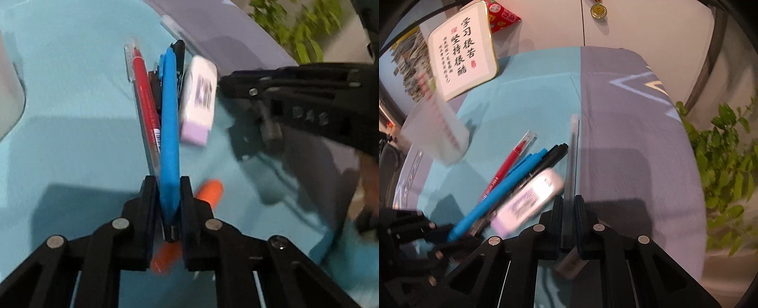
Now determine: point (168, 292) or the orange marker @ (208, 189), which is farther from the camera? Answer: the orange marker @ (208, 189)
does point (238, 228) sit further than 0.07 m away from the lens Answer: yes
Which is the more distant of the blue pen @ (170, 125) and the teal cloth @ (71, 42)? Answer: the teal cloth
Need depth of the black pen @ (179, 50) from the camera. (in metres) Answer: 0.161 m
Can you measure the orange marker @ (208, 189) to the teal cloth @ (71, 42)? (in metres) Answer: 0.172 m
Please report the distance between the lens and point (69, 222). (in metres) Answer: 0.105 m
